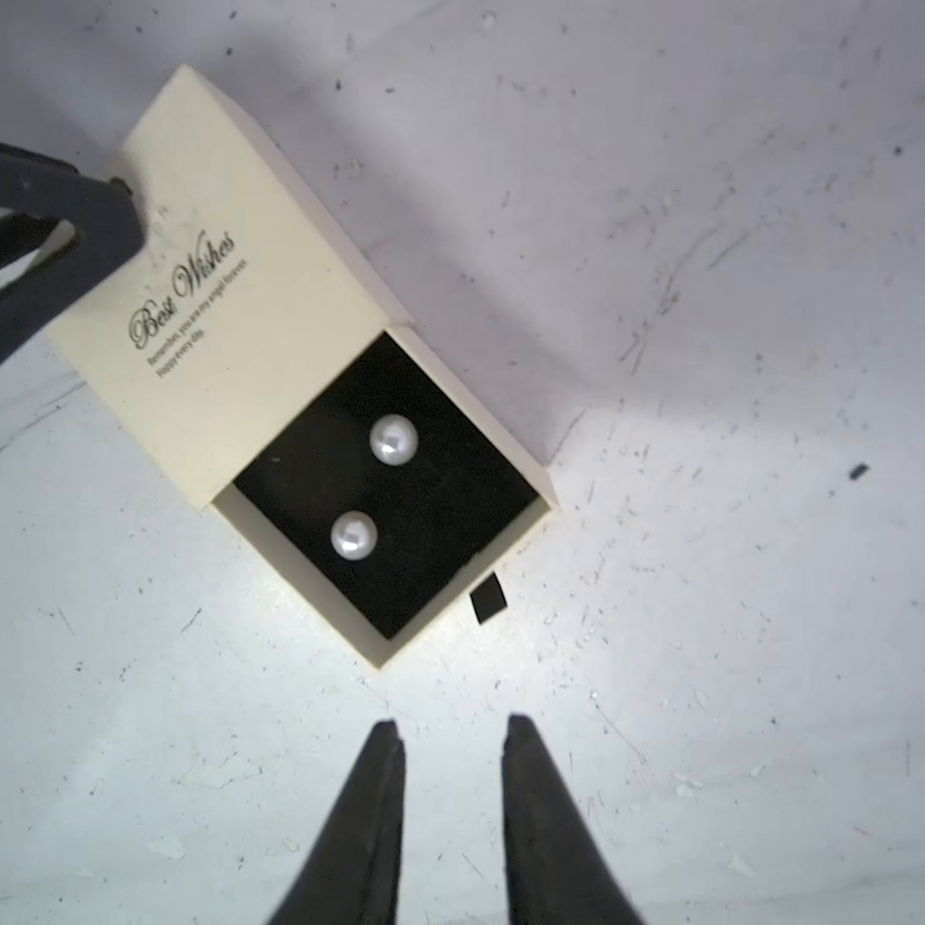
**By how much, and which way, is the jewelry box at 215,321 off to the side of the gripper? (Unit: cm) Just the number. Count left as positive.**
6.5

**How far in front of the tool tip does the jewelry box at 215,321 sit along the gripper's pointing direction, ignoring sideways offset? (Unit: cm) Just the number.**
7.9

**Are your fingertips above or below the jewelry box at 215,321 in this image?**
below

